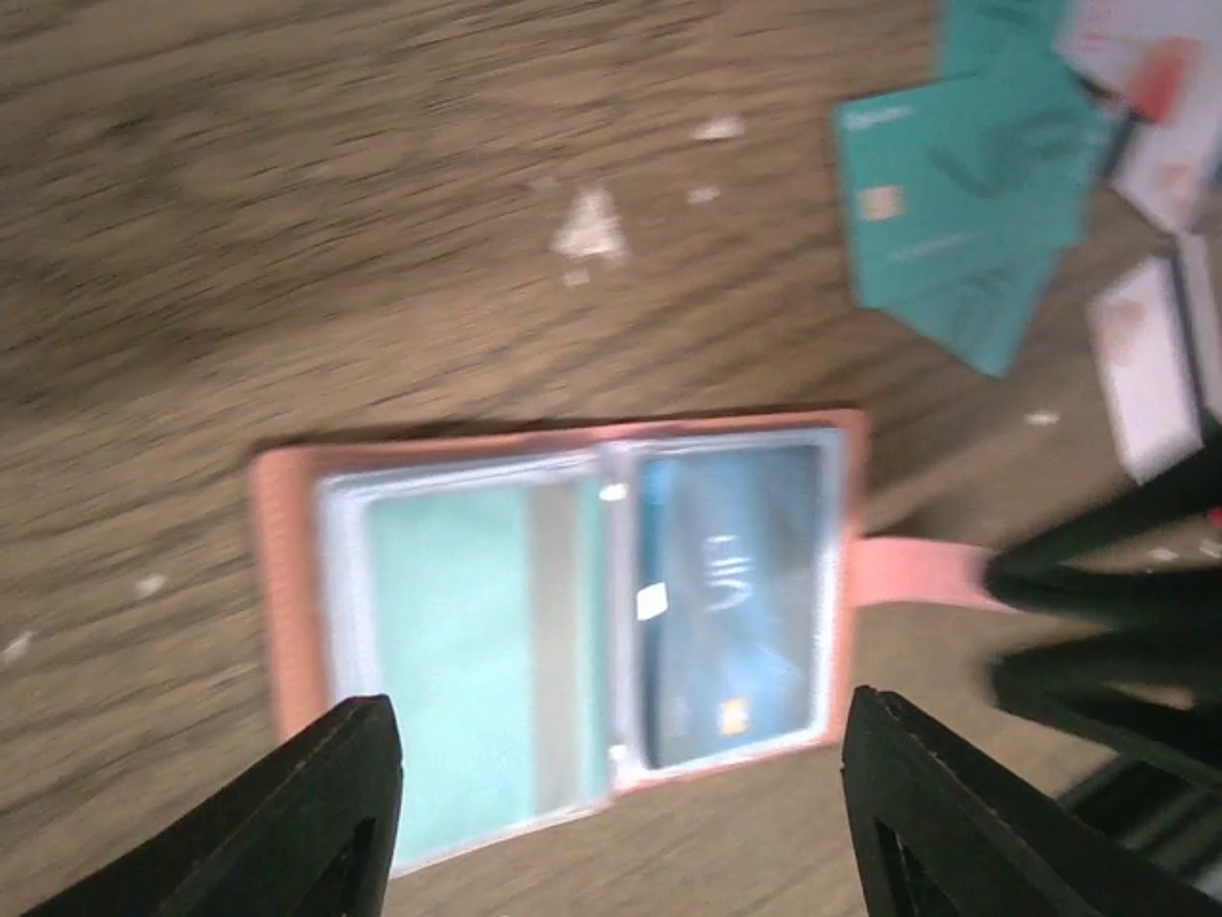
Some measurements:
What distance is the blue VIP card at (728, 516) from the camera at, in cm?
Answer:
19.7 cm.
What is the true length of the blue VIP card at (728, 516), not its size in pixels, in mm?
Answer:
86 mm.
